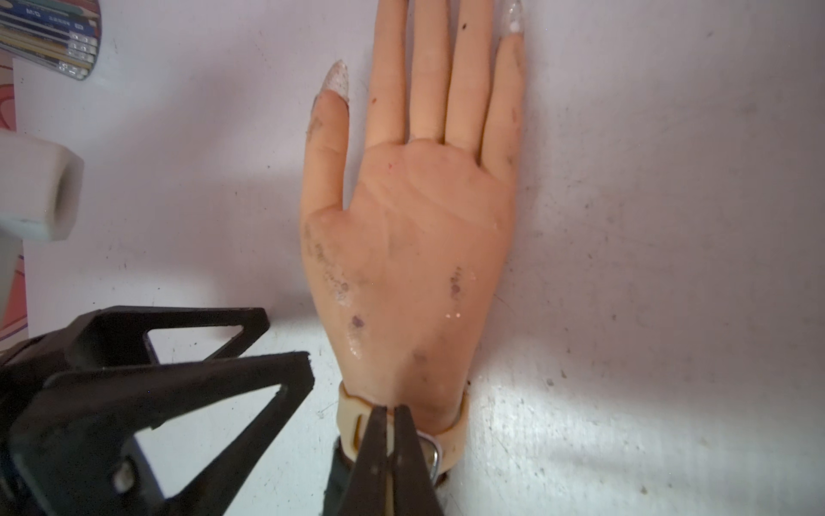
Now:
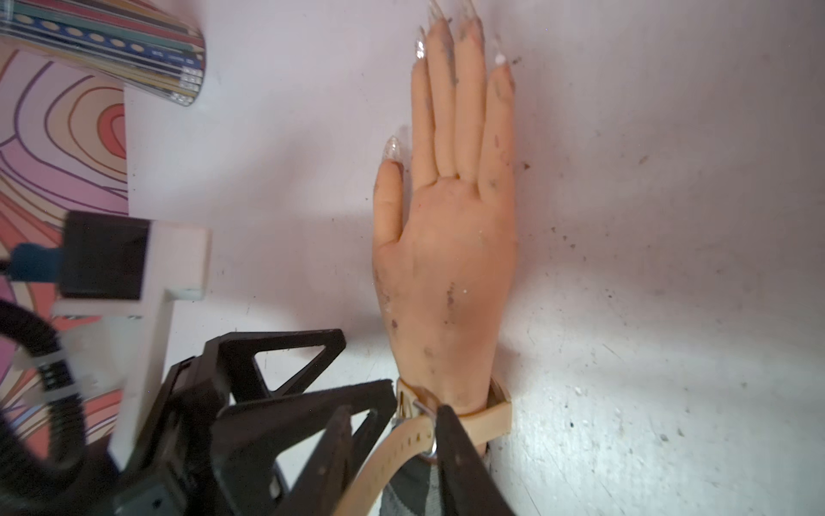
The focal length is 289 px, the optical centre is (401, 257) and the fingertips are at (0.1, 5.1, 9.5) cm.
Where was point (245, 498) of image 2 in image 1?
[65, 491]
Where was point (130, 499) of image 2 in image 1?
out of view
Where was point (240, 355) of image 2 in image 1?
[126, 332]
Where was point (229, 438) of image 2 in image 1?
[51, 410]
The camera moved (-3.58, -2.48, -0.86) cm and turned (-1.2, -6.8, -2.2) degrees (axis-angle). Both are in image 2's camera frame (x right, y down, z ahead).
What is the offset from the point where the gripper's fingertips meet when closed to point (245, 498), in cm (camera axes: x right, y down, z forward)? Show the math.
Same point in image 1: (65, 491)
Lens distortion: small
Corrected for the turn = (65, 491) rotated by (1.2, 6.8, 2.2) degrees = (133, 444)
Shift in x = 133 - 245 = -112 px
Pixels from centre = 133 - 401 = -268 px
Depth = (focal length · move right - pixels from centre · move ahead) / shift = (289 · (-3.58) - (-268) · (-0.86)) / (-112) = (-1034.62 - 230.48) / (-112) = -1265.1 / (-112) = 11.3 cm
Right of the camera ≈ -6.2 cm
Down from the camera ≈ 8.8 cm
Offset = (right, down, depth) - fingertips = (-6.2, 8.8, 11.3) - (0.1, 5.1, 9.5) = (-6.3, 3.7, 1.8) cm
Would closing now pinch that exact spot? no
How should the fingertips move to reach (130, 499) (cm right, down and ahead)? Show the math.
Same point in image 1: out of view, so can't triangulate
Depth by eye ≈ 9.8 cm
Right of the camera ≈ -9.2 cm
Down from the camera ≈ 7.7 cm
Offset = (right, down, depth) - fingertips = (-9.2, 7.7, 9.8) - (0.1, 5.1, 9.5) = (-9.3, 2.6, 0.3) cm
Would closing now pinch that exact spot? no
